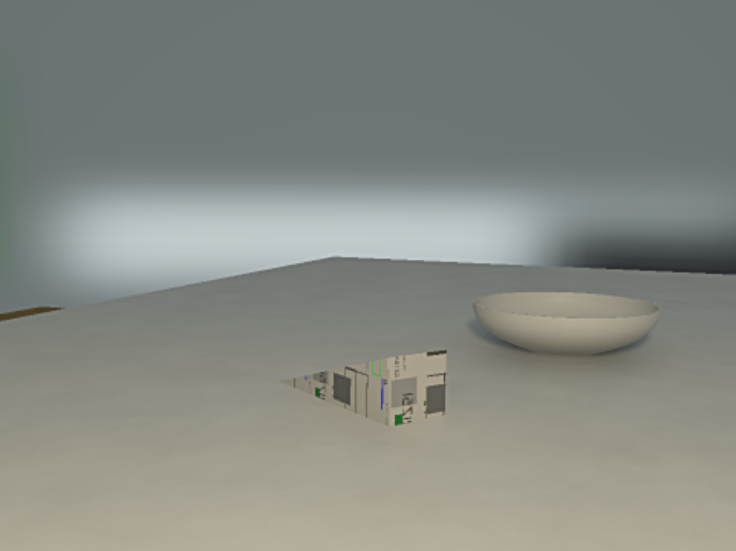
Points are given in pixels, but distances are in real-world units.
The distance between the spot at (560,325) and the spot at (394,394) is 23.8 cm.
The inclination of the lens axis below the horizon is 6°.
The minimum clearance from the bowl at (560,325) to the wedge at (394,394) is 16.4 cm.
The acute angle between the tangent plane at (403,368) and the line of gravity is 0°.
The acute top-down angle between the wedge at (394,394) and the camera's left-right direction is 56°.
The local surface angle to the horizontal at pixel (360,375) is 90°.
